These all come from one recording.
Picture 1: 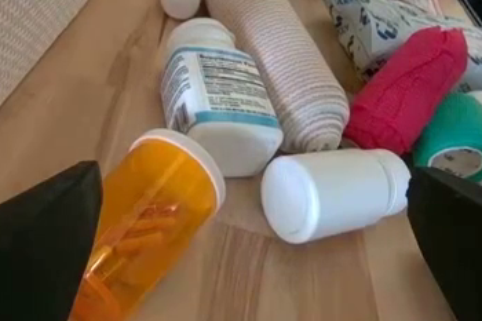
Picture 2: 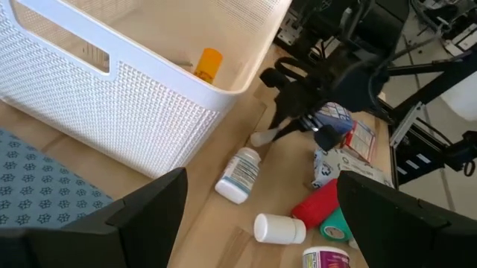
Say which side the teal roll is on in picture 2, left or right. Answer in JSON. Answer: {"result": "right"}
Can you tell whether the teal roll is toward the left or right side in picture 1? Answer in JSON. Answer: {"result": "right"}
